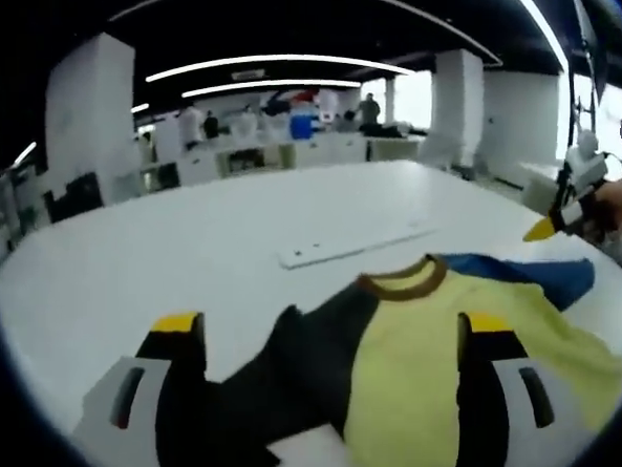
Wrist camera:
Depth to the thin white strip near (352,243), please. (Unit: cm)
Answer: 36.4 centimetres or so.
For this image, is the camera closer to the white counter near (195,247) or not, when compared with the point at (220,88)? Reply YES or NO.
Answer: YES
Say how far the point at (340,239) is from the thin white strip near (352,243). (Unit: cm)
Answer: approx 2.4 centimetres
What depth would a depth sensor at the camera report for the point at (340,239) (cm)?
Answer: Its depth is about 37.7 centimetres.
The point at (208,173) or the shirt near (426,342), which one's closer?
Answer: Closer: the shirt near (426,342)
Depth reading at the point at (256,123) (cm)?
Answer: 191.5 centimetres or so.
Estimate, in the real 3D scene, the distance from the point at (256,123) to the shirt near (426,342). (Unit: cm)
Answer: About 218.3 centimetres, straight-line.
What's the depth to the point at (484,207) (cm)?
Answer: That's 46.9 centimetres.
